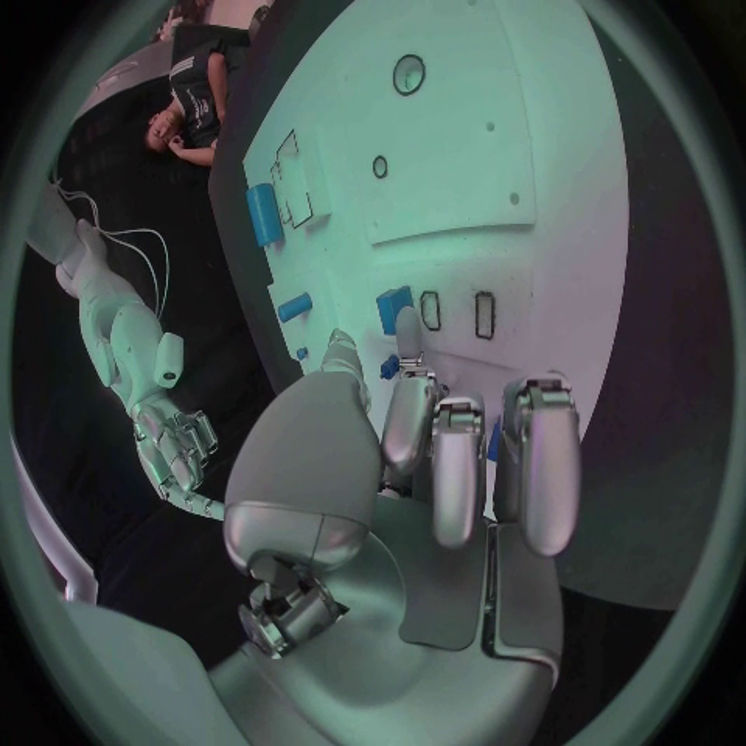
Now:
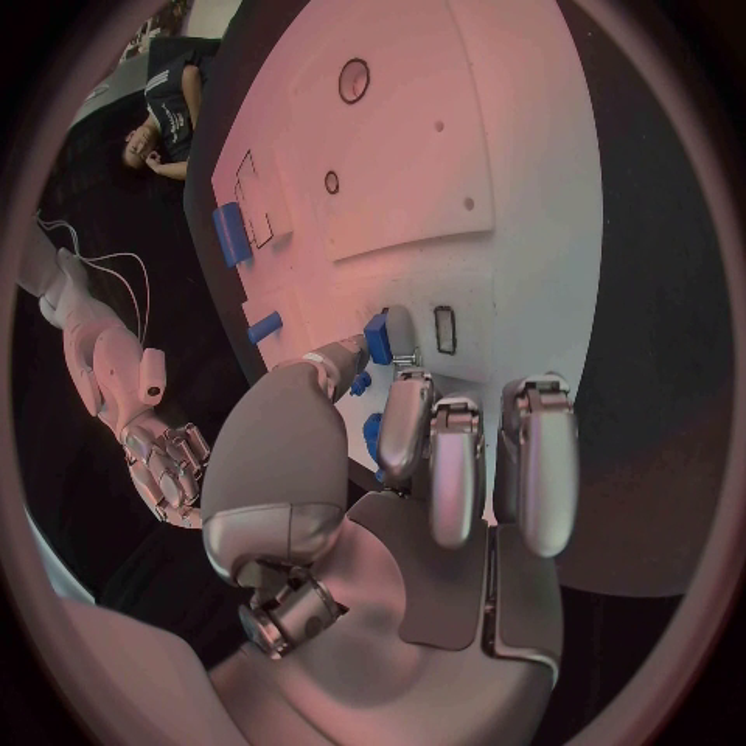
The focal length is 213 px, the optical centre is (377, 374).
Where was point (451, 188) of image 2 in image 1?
[498, 183]
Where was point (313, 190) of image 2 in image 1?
[359, 173]
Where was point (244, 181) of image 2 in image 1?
[284, 161]
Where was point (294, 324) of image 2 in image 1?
[324, 305]
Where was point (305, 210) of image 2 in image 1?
[347, 193]
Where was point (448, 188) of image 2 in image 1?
[495, 183]
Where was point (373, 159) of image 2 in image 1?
[424, 148]
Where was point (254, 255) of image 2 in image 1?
[285, 237]
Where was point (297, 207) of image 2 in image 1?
[339, 189]
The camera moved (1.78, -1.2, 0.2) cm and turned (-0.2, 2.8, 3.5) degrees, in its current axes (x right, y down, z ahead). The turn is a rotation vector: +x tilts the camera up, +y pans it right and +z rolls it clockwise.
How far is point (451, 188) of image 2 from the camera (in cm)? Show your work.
Match in image 1: (498, 183)
Lens distortion: too large to triangulate
Depth by eye ≈ 8.0 cm
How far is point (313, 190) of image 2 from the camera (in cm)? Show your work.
Match in image 1: (359, 173)
Lens distortion: too large to triangulate
Depth by eye ≈ 12.4 cm
